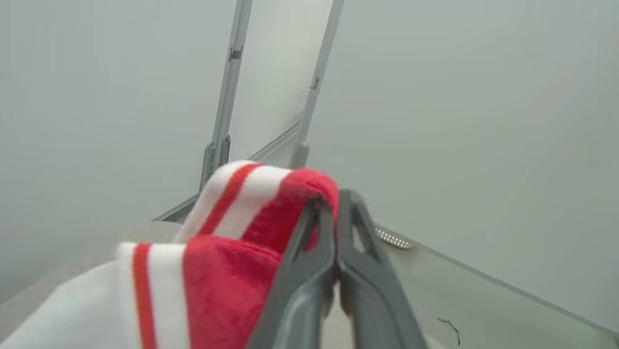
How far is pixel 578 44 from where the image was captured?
57.8cm

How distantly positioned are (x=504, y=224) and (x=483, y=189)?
0.083 m

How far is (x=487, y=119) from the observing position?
0.666 metres

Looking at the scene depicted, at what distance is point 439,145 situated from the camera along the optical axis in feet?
2.349

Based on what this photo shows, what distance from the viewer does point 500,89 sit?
0.640 meters

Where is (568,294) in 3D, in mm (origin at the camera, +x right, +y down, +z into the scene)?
(515, 241, 728)

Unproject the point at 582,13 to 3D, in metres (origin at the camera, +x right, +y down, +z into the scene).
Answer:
(0.424, -0.252, 0.563)

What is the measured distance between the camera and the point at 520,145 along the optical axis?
66.2cm

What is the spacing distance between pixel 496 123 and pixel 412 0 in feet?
0.852

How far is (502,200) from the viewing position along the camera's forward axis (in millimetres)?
708

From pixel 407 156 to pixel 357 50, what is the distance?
0.221 metres

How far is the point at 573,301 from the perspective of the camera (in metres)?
0.728

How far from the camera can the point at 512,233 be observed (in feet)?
2.381

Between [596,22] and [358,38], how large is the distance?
0.386m

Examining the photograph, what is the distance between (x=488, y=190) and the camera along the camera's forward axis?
712mm

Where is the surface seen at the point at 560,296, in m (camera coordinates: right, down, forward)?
(0.503, 0.246, 0.735)

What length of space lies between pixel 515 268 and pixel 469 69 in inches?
16.12

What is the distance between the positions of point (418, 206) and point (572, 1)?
1.442 ft
